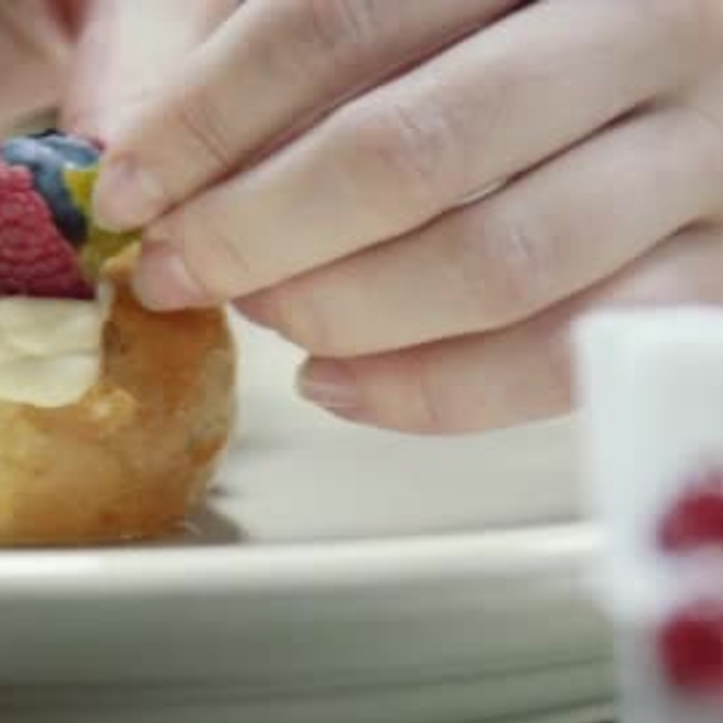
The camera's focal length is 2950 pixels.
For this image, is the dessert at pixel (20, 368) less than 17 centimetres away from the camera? No.
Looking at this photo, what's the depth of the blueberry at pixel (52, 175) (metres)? It's about 0.357 metres away.
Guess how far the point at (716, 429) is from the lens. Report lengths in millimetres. The depth is 223 millimetres.
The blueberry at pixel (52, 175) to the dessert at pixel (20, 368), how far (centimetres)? That's roughly 2.5 centimetres.
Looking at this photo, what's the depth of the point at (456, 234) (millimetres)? About 340 millimetres.
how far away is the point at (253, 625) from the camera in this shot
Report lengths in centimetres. 29.5 centimetres or so.
